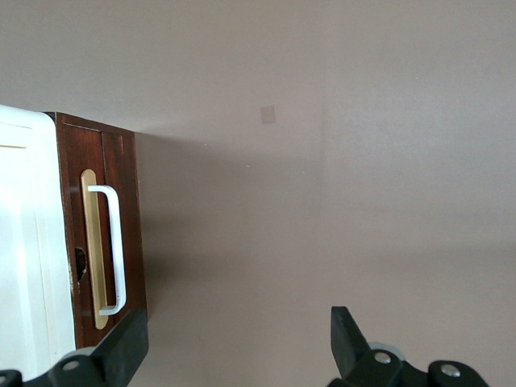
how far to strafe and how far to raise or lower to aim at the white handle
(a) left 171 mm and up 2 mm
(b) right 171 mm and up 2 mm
(a)
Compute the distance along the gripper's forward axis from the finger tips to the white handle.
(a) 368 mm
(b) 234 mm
(b)
